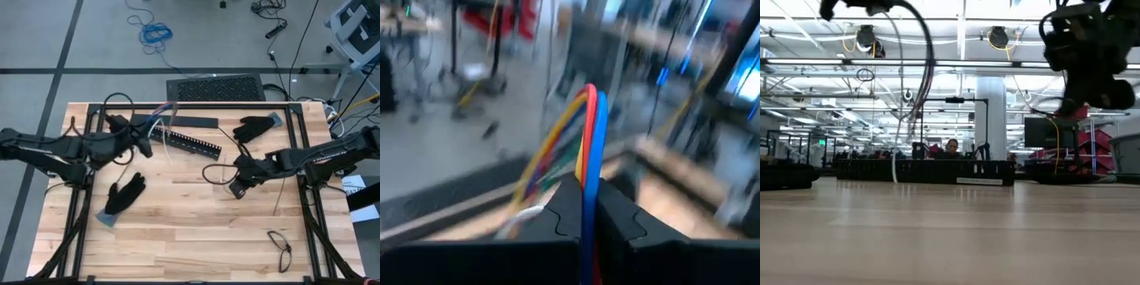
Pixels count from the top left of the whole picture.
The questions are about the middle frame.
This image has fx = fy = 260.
> Need depth of the spot at <670, 102> from the camera. Use m.
around 2.70m
> How far apart, point to point, are the spot at <588, 219> and the spot at <382, 35>, in m?
around 2.49m
> Need the farther of the spot at <481, 22> and the spot at <588, 219> from the camera.
the spot at <481, 22>
